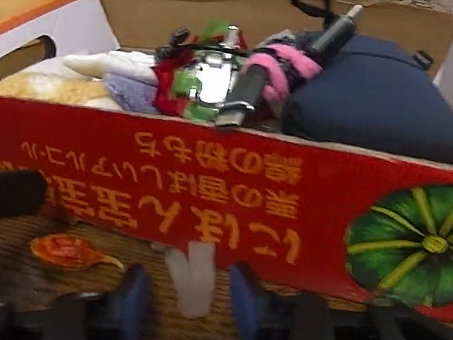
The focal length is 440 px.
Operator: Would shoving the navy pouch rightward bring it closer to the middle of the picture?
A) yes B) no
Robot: B
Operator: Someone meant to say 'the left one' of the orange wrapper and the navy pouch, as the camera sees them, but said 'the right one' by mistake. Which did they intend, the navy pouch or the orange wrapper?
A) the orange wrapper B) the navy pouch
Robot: A
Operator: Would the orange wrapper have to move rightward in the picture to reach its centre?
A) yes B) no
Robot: A
